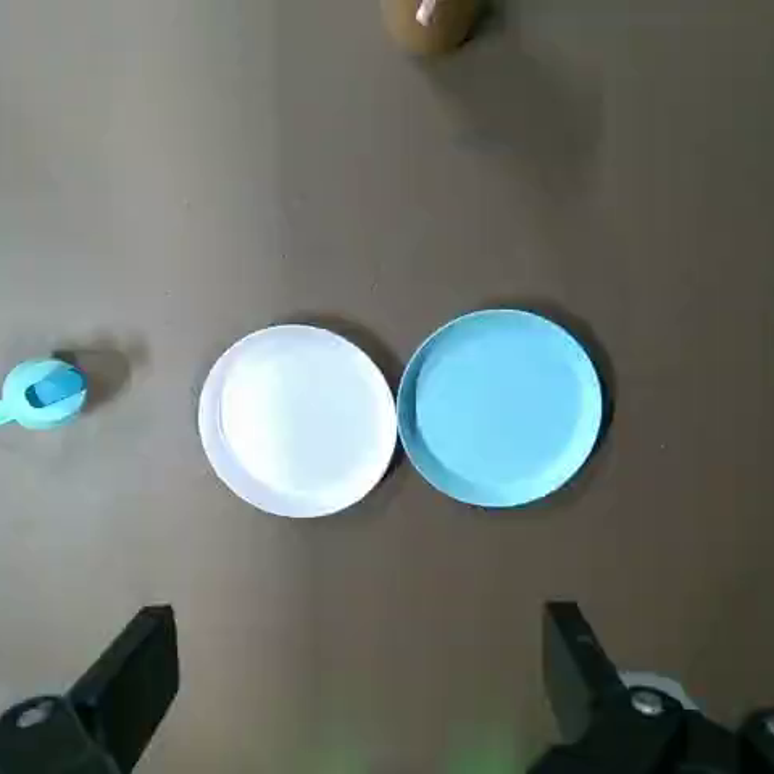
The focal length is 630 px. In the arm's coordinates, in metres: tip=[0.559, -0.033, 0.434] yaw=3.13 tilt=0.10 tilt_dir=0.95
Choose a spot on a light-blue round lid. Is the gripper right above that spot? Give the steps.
Light-blue round lid: pixel (499, 399)
Where the gripper would land: (417, 358)
Error right in the picture ~ 0.074 m
Error up in the picture ~ -0.039 m
Picture right, in the arm's axes = (cos(yaw), sin(yaw)) = (cos(3.13), sin(3.13)) = (-1.000, 0.012)
Picture up, in the arm's axes = (-sin(yaw), cos(yaw)) = (-0.012, -1.000)
Move = error right * picture right + error up * picture up = 0.074 * (-1.000, 0.012) + (-0.039) * (-0.012, -1.000) = (-0.074, 0.040) m
New position = tip + move = (0.559, -0.033) + (-0.074, 0.040) = (0.485, 0.007) m
Length of the move = sqrt((-0.074)**2 + 0.040**2) = 0.084 m
Lined up (within 0.02 m)? 0.084 >= 0.02, so no
